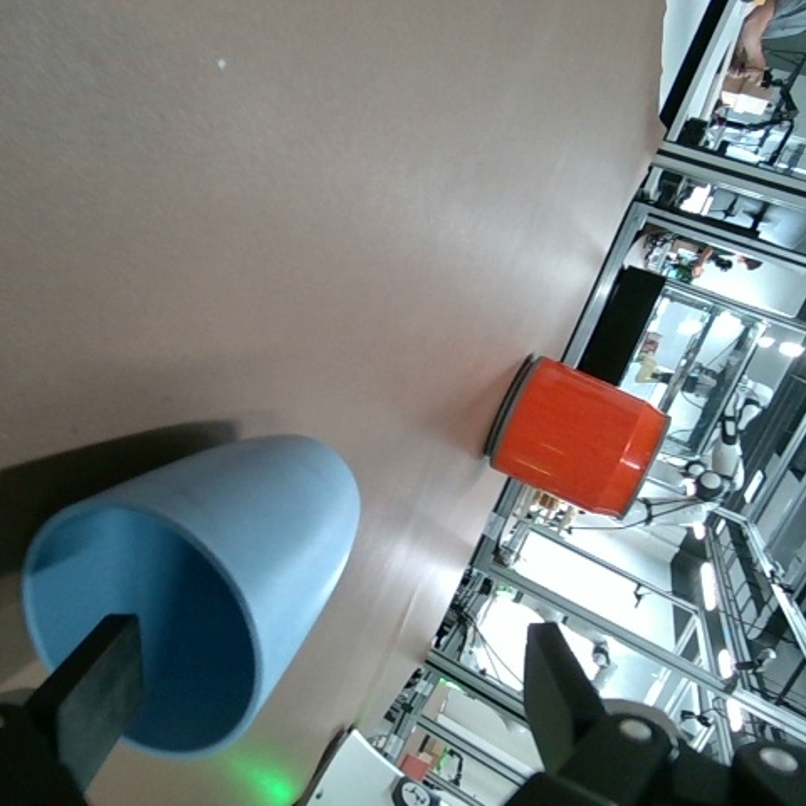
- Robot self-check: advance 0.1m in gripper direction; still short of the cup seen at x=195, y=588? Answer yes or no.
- no
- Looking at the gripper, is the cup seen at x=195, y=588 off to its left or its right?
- left
